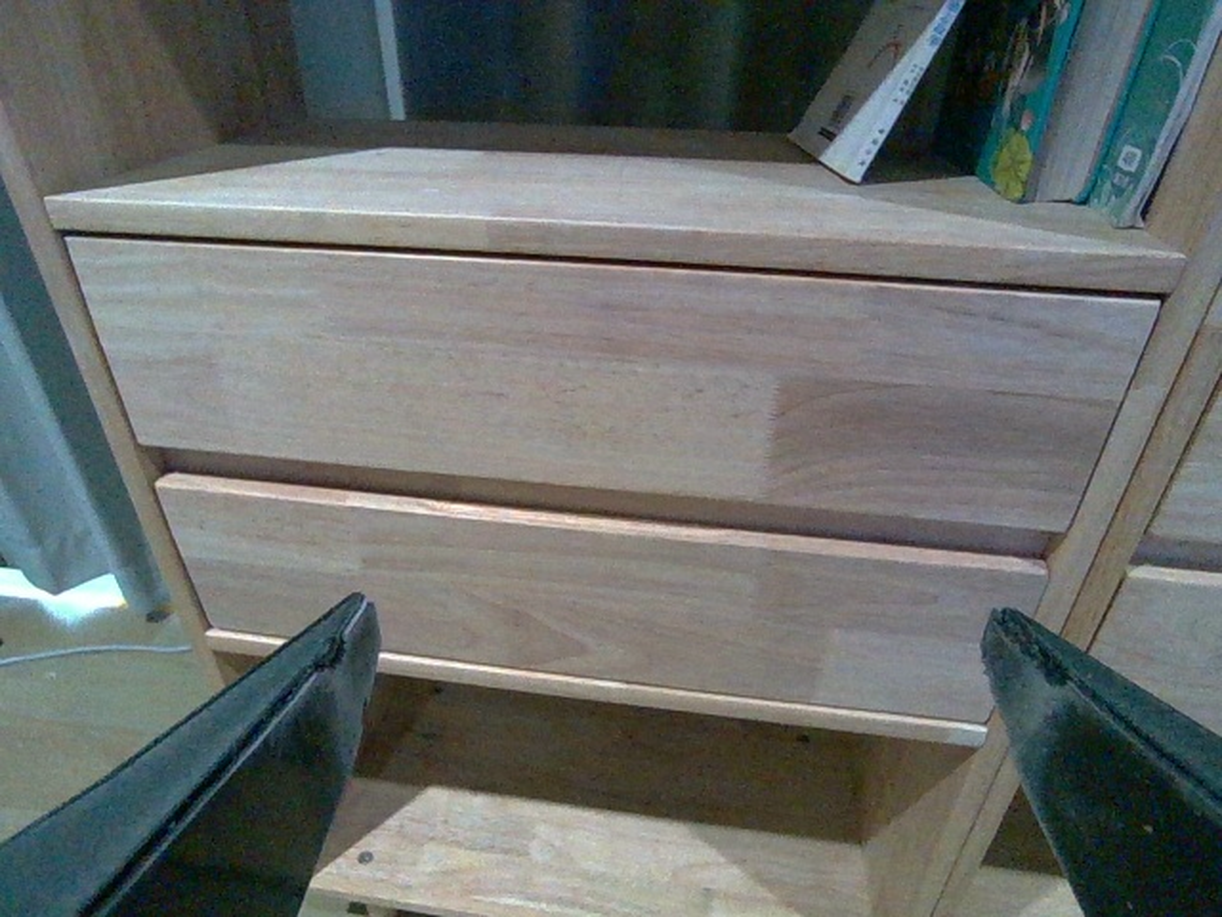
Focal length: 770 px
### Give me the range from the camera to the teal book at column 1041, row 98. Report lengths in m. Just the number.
0.384

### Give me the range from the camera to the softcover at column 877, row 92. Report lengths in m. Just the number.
0.445

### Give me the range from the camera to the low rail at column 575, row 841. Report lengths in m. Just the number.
0.767

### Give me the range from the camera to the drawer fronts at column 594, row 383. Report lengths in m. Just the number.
0.405

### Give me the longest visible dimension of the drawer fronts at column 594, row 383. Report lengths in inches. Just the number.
21.9

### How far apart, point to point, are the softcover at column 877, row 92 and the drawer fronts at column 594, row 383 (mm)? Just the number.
244

